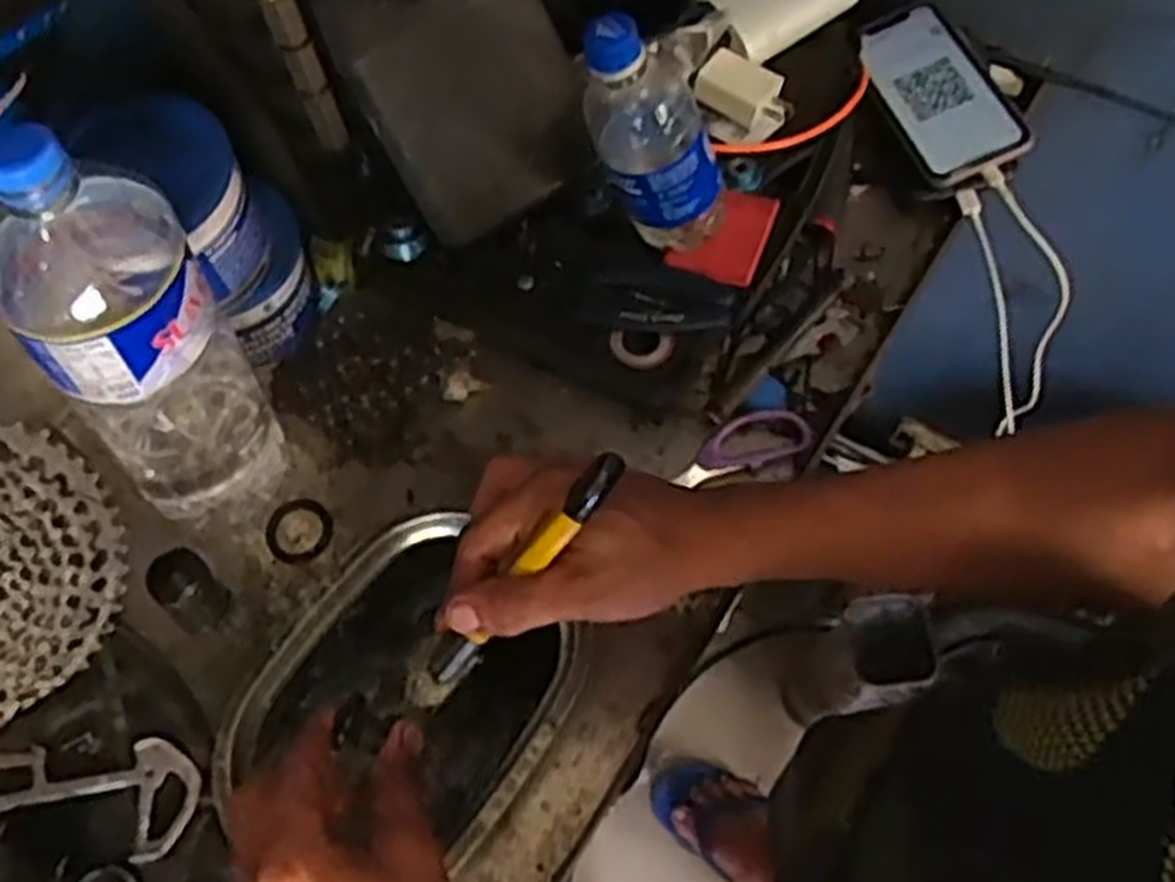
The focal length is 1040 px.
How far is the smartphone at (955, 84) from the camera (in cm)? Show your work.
Edges: (893, 14), (985, 167)
Real span parallel to the image plane ≈ 13.1 cm
Span in the image = √((985 − 893)² + (167 − 14)²) = 179 px
Depth = focal length × real span ÷ span in the image = 1040 × 13.1 ÷ 179 = 76.1 cm
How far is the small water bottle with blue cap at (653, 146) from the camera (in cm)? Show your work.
Edges: (603, 14), (692, 246)
Real span parallel to the image plane ≈ 14.8 cm
Span in the image = √((692 − 603)² + (246 − 14)²) = 248 px
Depth = focal length × real span ÷ span in the image = 1040 × 14.8 ÷ 248 = 62.1 cm
